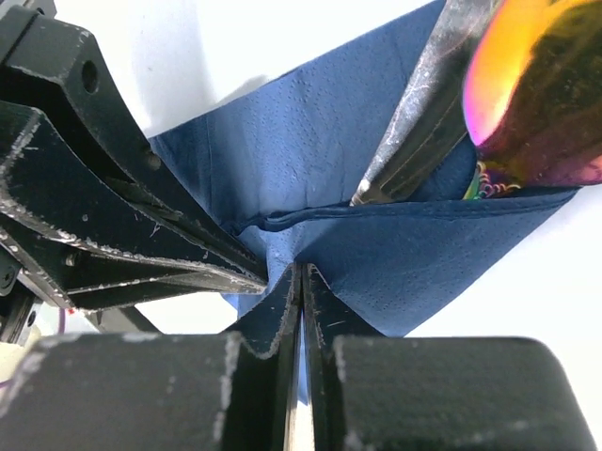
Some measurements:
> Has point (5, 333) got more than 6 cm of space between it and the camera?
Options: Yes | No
Yes
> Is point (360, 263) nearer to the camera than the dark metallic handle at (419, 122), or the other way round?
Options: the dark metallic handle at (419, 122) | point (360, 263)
the dark metallic handle at (419, 122)
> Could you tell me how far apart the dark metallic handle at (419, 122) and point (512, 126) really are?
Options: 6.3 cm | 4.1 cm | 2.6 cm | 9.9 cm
2.6 cm
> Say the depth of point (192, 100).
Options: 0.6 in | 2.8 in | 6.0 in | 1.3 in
6.0 in
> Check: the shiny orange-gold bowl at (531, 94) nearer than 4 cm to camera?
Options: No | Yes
No
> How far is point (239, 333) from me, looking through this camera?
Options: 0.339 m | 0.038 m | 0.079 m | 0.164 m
0.079 m
